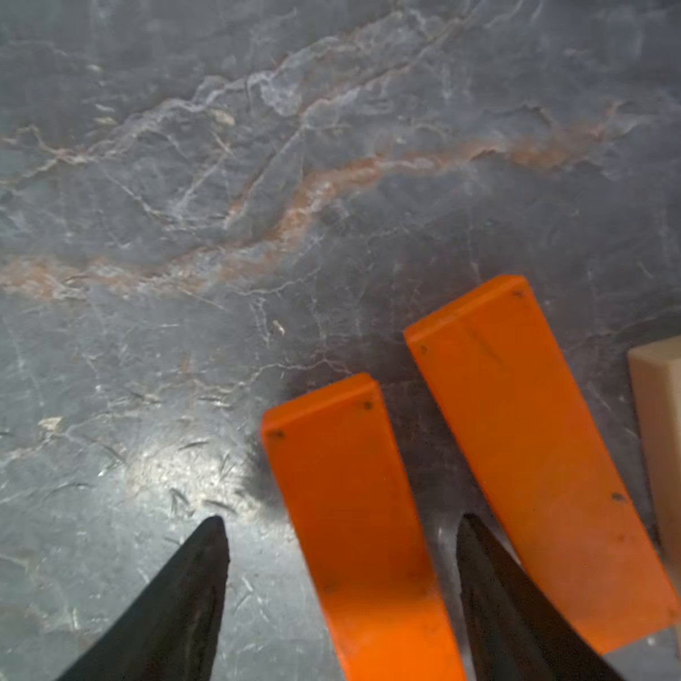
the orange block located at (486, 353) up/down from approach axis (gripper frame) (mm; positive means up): 45
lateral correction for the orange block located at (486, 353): right
